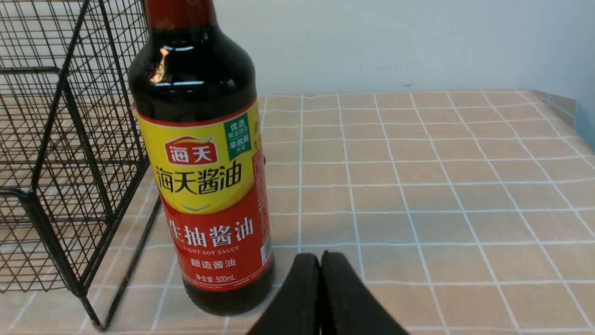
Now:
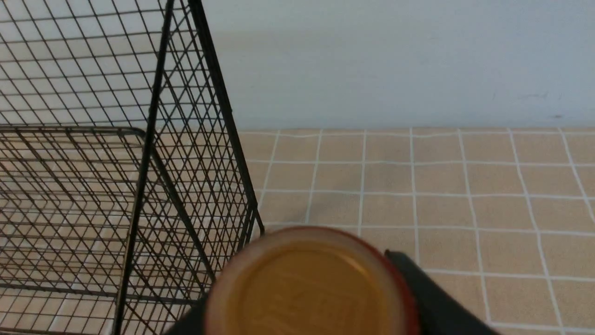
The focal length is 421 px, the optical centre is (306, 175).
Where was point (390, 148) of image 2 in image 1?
[286, 104]
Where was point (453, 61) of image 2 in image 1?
[327, 35]
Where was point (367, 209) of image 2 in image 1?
[265, 134]
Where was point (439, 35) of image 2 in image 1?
[314, 14]
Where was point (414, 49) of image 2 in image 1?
[298, 24]
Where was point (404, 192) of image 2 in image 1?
[294, 125]
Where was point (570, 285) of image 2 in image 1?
[405, 163]
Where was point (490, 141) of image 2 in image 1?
[359, 98]
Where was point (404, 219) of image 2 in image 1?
[292, 138]
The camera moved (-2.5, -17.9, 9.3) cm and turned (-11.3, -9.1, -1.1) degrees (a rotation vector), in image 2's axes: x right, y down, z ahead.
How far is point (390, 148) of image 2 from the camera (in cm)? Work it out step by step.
Match in image 1: (286, 104)
Lens distortion: small
Without the rotation = (286, 104) rotated by (11.3, 9.1, 1.1) degrees = (356, 14)
Shift in y = 14 - 148 = -134 px
Pixels from centre = 14 - 175 = -161 px
Depth = (focal length * move down - pixels from centre * move ahead) / shift = (421 * (-17.9) - (-161) * 9.3) / (-134) = (-7535.9 - (-1497.3)) / (-134) = -6038.6 / (-134) = 45.1 cm
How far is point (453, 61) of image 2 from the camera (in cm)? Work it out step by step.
Match in image 1: (327, 35)
Lens distortion: small
Without the rotation = (327, 35) rotated by (11.3, 9.1, 1.1) degrees = (404, -69)
Shift in y = -69 - 61 = -130 px
Pixels from centre = -69 - 175 = -244 px
Depth = (focal length * move down - pixels from centre * move ahead) / shift = (421 * (-17.9) - (-244) * 9.3) / (-130) = (-7535.9 - (-2269.2)) / (-130) = -5266.7 / (-130) = 40.5 cm
